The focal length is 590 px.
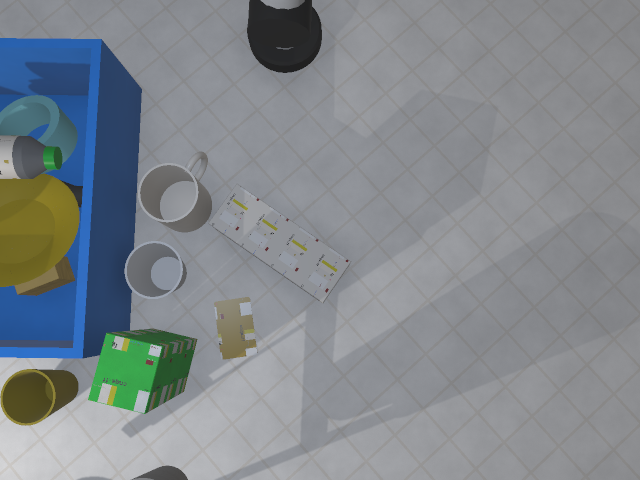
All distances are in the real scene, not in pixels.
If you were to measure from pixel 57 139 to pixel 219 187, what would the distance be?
9.17 inches

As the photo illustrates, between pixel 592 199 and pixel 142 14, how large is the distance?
0.76 meters

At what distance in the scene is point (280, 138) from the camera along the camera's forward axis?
0.91 metres

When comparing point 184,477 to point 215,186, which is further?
point 215,186

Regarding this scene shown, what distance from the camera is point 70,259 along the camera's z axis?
88.9 centimetres

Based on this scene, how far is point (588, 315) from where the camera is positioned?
0.88 metres

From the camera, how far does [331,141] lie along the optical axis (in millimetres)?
912

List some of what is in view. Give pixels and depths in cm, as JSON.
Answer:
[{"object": "mug", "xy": [176, 195], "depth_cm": 89.9}, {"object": "bottle", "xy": [26, 157], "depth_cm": 74.0}]

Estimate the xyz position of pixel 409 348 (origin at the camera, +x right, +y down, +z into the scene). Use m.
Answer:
(0.132, 0.160, 0.874)

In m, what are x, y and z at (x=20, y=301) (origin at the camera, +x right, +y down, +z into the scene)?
(-0.445, 0.091, 0.881)

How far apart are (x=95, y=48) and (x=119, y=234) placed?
0.25m

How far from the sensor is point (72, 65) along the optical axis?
80.8 cm

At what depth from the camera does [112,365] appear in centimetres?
68.2

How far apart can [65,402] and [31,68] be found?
464 mm

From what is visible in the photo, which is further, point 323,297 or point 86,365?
point 86,365

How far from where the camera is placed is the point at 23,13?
940 millimetres

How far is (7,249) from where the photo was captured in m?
0.80

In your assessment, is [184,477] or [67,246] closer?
[184,477]
